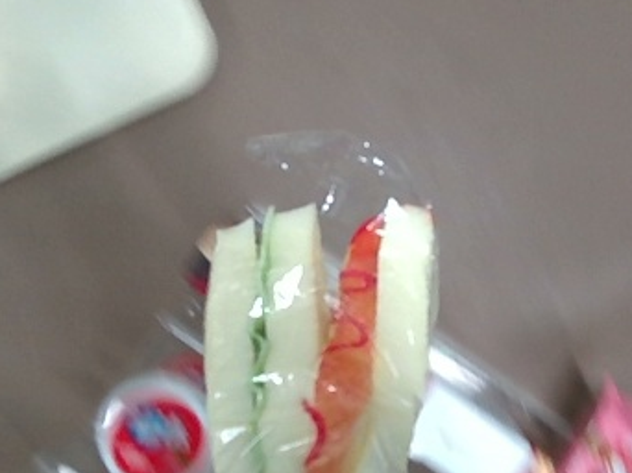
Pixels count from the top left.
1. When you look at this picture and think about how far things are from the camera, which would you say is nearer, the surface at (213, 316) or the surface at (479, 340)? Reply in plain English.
The closer one is the surface at (213, 316).
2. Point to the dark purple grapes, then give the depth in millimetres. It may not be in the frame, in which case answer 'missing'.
missing
